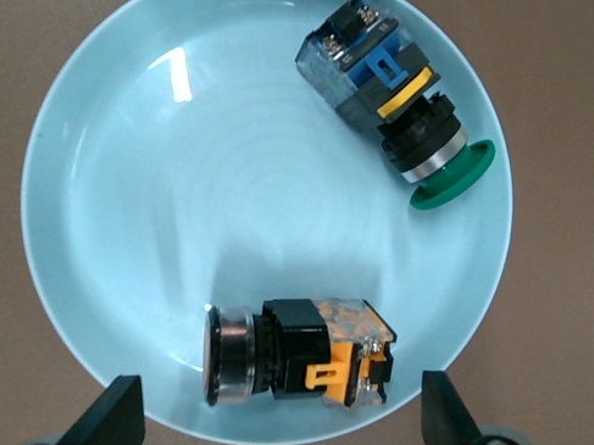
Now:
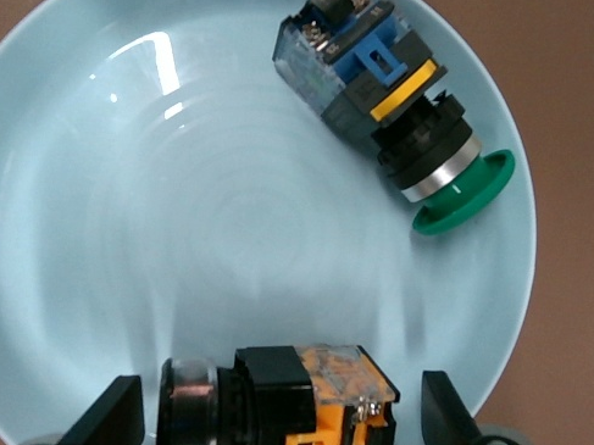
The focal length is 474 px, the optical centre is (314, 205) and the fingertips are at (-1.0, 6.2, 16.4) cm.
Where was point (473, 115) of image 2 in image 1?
[463, 109]
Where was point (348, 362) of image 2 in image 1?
[355, 312]
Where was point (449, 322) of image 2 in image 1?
[438, 282]
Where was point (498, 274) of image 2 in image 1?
[479, 244]
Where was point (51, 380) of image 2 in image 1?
[116, 323]
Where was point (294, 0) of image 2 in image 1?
[313, 8]
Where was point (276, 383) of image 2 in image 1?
[299, 326]
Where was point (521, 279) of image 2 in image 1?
[498, 249]
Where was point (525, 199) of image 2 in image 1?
[504, 181]
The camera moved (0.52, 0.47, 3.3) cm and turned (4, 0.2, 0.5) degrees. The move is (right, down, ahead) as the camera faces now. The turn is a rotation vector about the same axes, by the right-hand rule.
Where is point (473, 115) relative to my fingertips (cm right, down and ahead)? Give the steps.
In image 1: (463, 109)
Lens distortion: small
Corrected for the turn = (463, 109) rotated by (-4, -0.2, -0.5) degrees = (459, 142)
Shift in y = 142 - 115 = 27 px
Pixels from centre = 142 - 205 = -63 px
Depth = (focal length · move down - pixels from centre · move ahead) / shift = (474 · 0.47 - (-63) · 3.3) / 27 = (222.78 - (-207.9)) / 27 = 430.68 / 27 = 16.0 cm
Right of the camera = (x - centre x) · depth / focal length = (473 - 314) · 16.0 / 474 = 5.4 cm
Down from the camera = (y - centre y) · depth / focal length = (115 - 205) · 16.0 / 474 = -3.0 cm
From the fingertips = (right, down, depth) - fingertips = (5.4, -3.0, 16.0) - (-1.0, 6.2, 16.4) = (6.4, -9.2, -0.4) cm
Would the fingertips close on that exact spot? no
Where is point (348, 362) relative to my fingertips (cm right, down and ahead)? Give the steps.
In image 1: (355, 312)
Lens distortion: small
Corrected for the turn = (355, 312) rotated by (-4, -0.2, -0.5) degrees = (355, 347)
Shift in y = 347 - 362 = -15 px
Pixels from centre = 347 - 205 = 142 px
Depth = (focal length · move down - pixels from centre · move ahead) / shift = (474 · 0.47 - 142 · 3.3) / (-15) = (222.78 - 468.6) / (-15) = -245.82 / (-15) = 16.4 cm
Right of the camera = (x - centre x) · depth / focal length = (348 - 314) · 16.4 / 474 = 1.2 cm
Down from the camera = (y - centre y) · depth / focal length = (362 - 205) · 16.4 / 474 = 5.4 cm
From the fingertips = (right, down, depth) - fingertips = (1.2, 5.4, 16.4) - (-1.0, 6.2, 16.4) = (2.2, -0.8, 0.0) cm
Would the fingertips close on that exact spot? maybe
